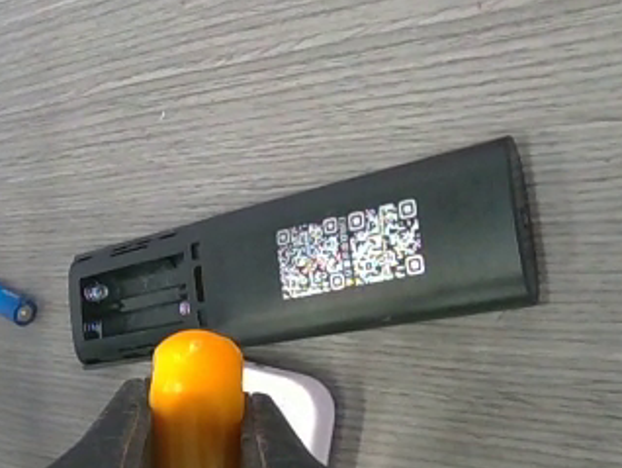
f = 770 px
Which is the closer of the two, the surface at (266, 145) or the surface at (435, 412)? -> The surface at (435, 412).
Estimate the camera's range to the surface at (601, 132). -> 18.6 centimetres.
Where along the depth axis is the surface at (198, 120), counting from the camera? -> 24.6 centimetres.
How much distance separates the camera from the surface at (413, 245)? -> 18.8 centimetres.
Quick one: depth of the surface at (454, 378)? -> 19.5 centimetres.
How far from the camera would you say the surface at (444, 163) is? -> 18.8 centimetres.
